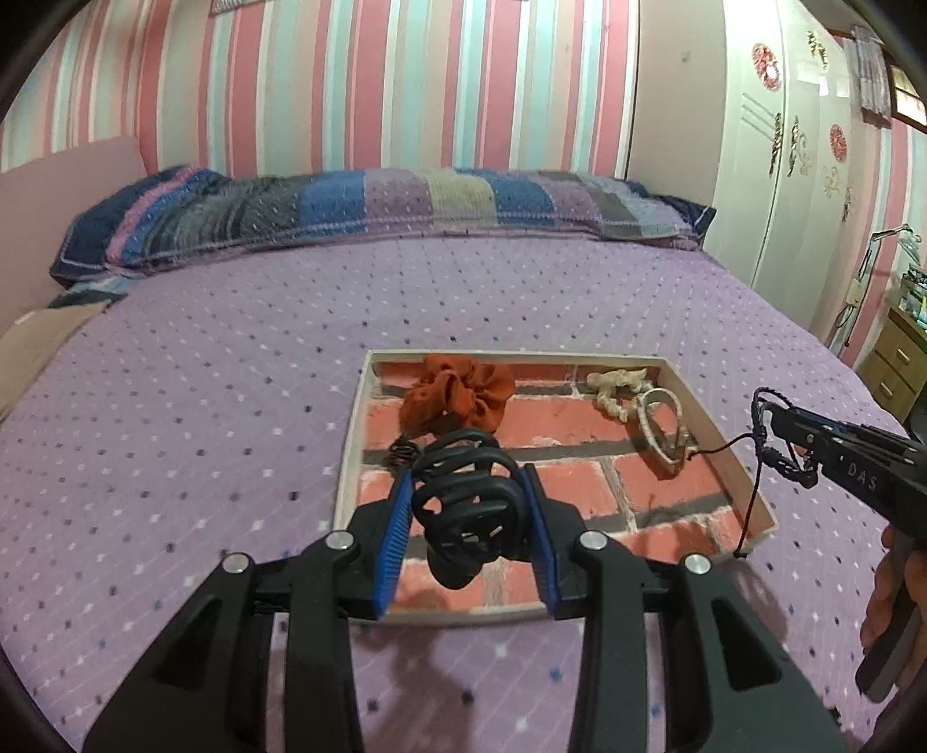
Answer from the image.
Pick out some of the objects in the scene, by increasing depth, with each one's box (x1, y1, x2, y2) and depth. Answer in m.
1. beige hair tie: [634, 388, 689, 475], 0.269 m
2. orange scrunchie: [399, 354, 515, 437], 0.280 m
3. brick-patterned tray: [334, 350, 778, 624], 0.290 m

